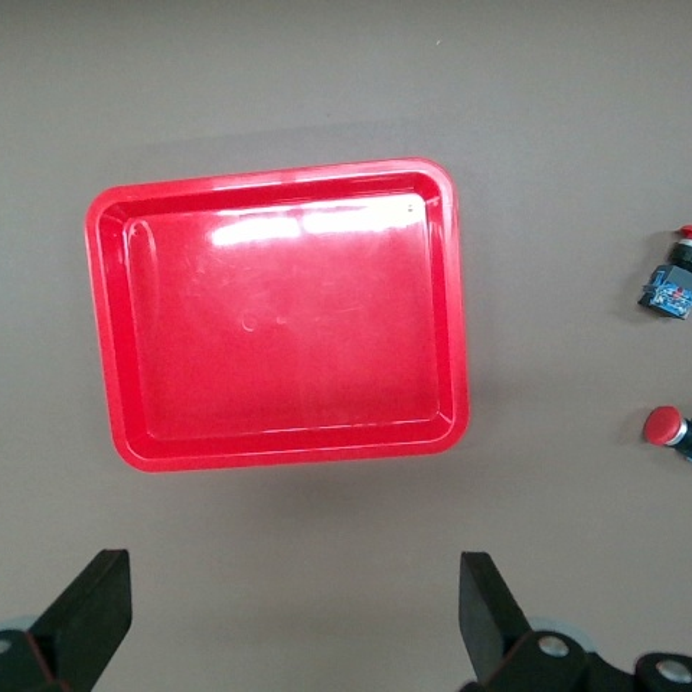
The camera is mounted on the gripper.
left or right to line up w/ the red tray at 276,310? The answer is left.
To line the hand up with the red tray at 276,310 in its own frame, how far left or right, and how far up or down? Go 1.7 inches left and 2.7 inches up.
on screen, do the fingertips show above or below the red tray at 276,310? In the photo, the fingertips are below the red tray at 276,310.
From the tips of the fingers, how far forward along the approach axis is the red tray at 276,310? 14.7 inches from the fingertips.
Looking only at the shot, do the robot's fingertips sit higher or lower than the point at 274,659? In the shot, the robot's fingertips appear higher than the point at 274,659.
